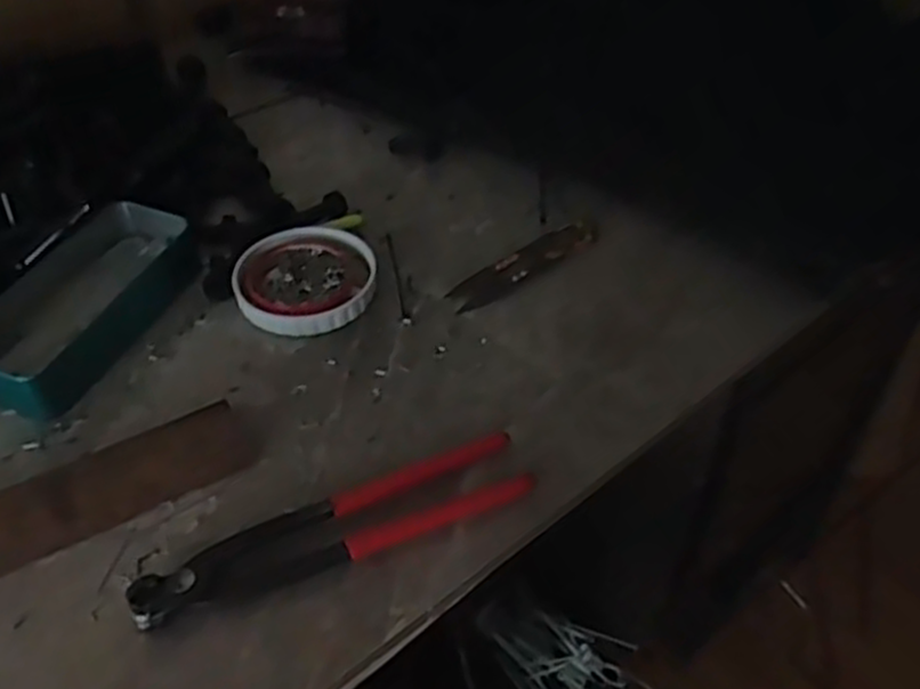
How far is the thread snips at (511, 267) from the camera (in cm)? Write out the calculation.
Edges: (458, 307), (597, 227)
Actual size ≈ 10.3 cm
Size in the image = √((597 - 458)² + (307 - 227)²) = 160 px
Focal length ≈ 880 px
Distance = focal length · actual size / size in the image = 880 · 10.3 / 160 = 56.6 cm
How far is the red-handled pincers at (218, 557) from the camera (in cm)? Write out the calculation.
Edges: (137, 623), (530, 474)
Actual size ≈ 20.5 cm
Size in the image = √((530 - 137)² + (623 - 474)²) = 420 px
Distance = focal length · actual size / size in the image = 880 · 20.5 / 420 = 43.0 cm
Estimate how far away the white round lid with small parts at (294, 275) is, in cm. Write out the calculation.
Edges: (231, 281), (376, 281)
Actual size ≈ 9.3 cm
Size in the image = 376 - 231 = 145 px
Distance = focal length · actual size / size in the image = 880 · 9.3 / 145 = 56.4 cm
